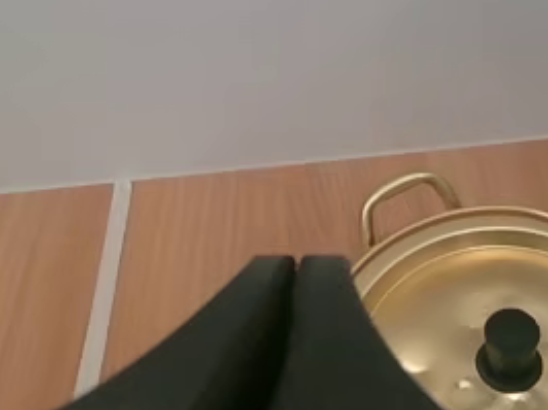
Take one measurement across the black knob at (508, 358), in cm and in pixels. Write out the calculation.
Physical size: about 3.4 cm
Edges: (508, 310), (508, 392)
Apparent size = 392 - 310 = 82 px
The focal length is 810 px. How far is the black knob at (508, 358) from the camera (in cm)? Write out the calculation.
Depth = focal length * physical size / apparent size = 810 * 3.4 / 82 = 33.6 cm
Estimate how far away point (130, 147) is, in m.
0.517
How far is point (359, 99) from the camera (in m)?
0.506
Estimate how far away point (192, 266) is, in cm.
48.2
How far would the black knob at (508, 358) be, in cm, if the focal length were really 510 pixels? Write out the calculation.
Depth = focal length * physical size / apparent size = 510 * 3.4 / 82 = 21.1 cm
